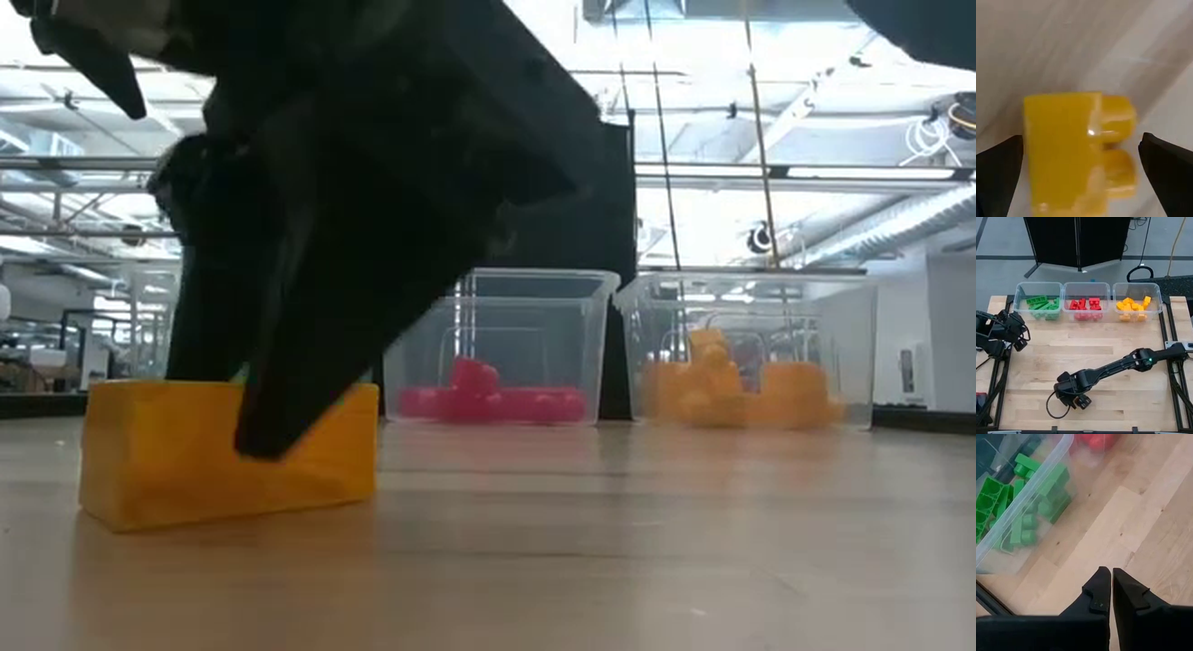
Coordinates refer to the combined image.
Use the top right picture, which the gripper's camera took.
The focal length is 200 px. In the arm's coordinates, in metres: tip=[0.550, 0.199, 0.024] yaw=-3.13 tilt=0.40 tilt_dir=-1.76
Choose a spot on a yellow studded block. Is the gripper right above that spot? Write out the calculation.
Yellow studded block: pixel (1073, 153)
Where the gripper would land: (1081, 142)
Gap right in the image: about -0.006 m
Gap up in the image: about -0.003 m
Image right, in the arm's axes = (cos(yaw), sin(yaw)) = (cos(-3.13), sin(-3.13)) = (-1.000, -0.012)
Image up, in the arm's axes = (-sin(yaw), cos(yaw)) = (0.012, -1.000)
Move = gap right * image right + gap up * image up = -0.006 * (-1.000, -0.012) + (-0.003) * (0.012, -1.000) = (0.006, 0.003) m
Target = tip + move = (0.550, 0.199) + (0.006, 0.003) = (0.556, 0.202) m
Length of the move = sqrt(0.006^2 + 0.003^2) = 0.007 m
Lined up (within 0.02 m)? 0.007 < 0.02, so yes
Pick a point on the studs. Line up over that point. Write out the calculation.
Studs: pixel (1119, 123)
Where the gripper would land: (1081, 142)
Gap right in the image: about 0.018 m
Gap up in the image: about 0.012 m
Image right, in the arm's axes = (cos(yaw), sin(yaw)) = (cos(-3.13), sin(-3.13)) = (-1.000, -0.012)
Image up, in the arm's axes = (-sin(yaw), cos(yaw)) = (0.012, -1.000)
Move = gap right * image right + gap up * image up = 0.018 * (-1.000, -0.012) + 0.012 * (0.012, -1.000) = (-0.018, -0.012) m
Target = tip + move = (0.550, 0.199) + (-0.018, -0.012) = (0.532, 0.187) m
Length of the move = sqrt((-0.018)^2 + (-0.012)^2) = 0.022 m
Lined up already (within 0.02 m)? 0.022 >= 0.02, so no
